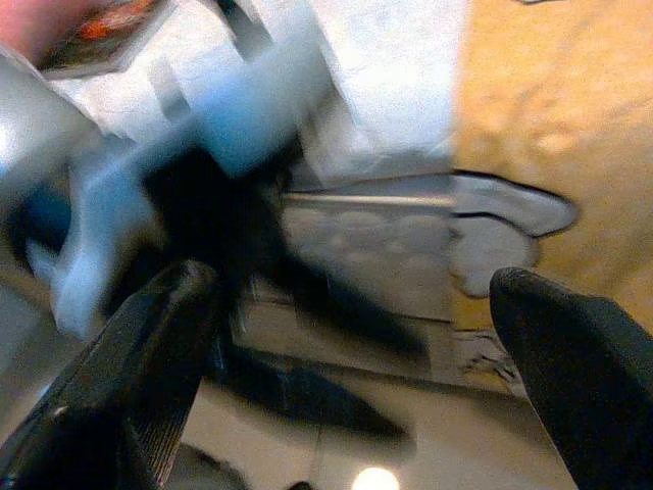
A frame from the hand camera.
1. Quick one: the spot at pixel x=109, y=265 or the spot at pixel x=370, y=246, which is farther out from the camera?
the spot at pixel x=370, y=246
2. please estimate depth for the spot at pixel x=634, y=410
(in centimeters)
approximately 6.2 centimeters
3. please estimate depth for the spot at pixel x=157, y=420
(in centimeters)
approximately 6.9 centimeters
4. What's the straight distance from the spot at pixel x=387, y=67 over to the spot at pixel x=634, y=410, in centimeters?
approximately 42.1 centimeters
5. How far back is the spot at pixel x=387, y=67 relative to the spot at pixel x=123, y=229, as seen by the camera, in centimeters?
approximately 32.2 centimeters
